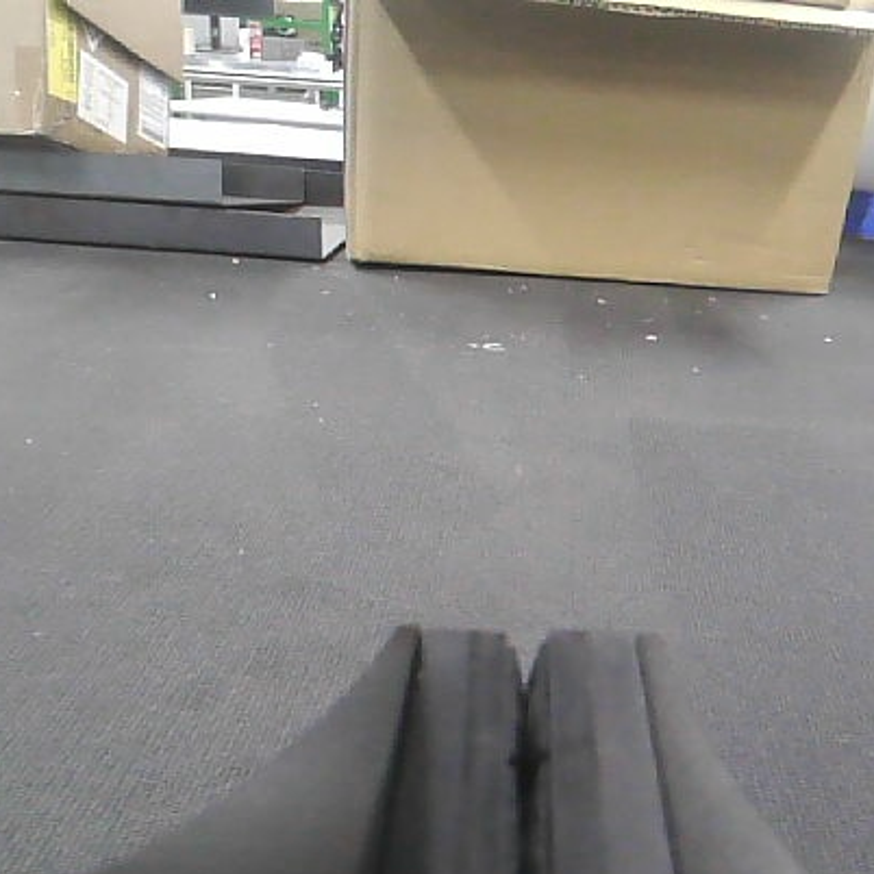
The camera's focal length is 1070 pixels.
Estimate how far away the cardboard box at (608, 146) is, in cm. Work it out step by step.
Actual size ≈ 44.0 cm
Edge pixels: (348, 146), (857, 146)
Size in the image = 857 − 348 = 509 px
Distance = focal length × actual size / size in the image = 1070 × 44.0 / 509 = 92.5 cm
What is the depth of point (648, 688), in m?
0.10
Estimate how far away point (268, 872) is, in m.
0.07
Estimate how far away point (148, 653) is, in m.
0.37
